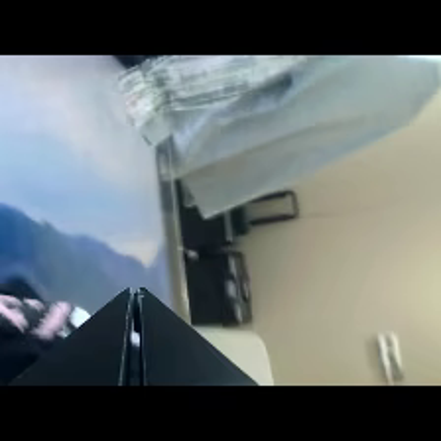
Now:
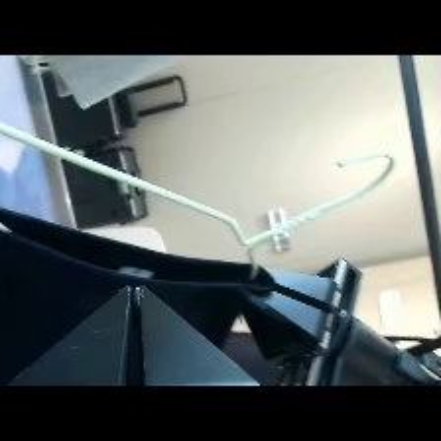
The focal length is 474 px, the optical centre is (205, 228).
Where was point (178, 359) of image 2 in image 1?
on the gripper
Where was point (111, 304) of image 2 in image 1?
on the gripper
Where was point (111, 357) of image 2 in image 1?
on the gripper
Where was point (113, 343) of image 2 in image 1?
on the gripper
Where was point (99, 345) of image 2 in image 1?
on the gripper
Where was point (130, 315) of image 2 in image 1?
on the gripper
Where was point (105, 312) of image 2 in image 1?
on the gripper
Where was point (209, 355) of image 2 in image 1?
on the gripper
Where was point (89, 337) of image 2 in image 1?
on the gripper
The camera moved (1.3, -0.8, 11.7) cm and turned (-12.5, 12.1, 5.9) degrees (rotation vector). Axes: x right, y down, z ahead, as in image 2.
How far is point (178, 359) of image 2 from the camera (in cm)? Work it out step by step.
Same point in image 1: it moves with the camera, so can't triangulate
Estimated depth ≈ 10.9 cm
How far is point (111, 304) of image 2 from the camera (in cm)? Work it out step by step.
Same point in image 1: it moves with the camera, so can't triangulate
Estimated depth ≈ 14.6 cm
